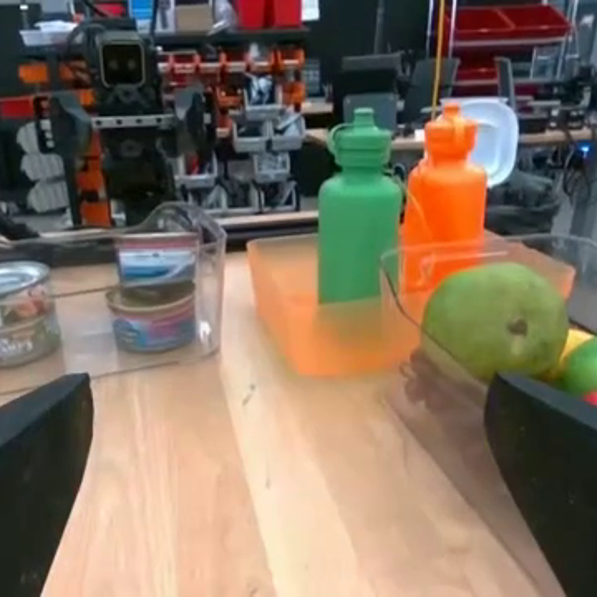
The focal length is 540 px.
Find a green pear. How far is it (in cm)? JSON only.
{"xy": [495, 320], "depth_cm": 30.0}
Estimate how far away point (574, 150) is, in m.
2.447
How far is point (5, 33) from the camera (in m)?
3.058
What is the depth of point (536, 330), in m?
0.297
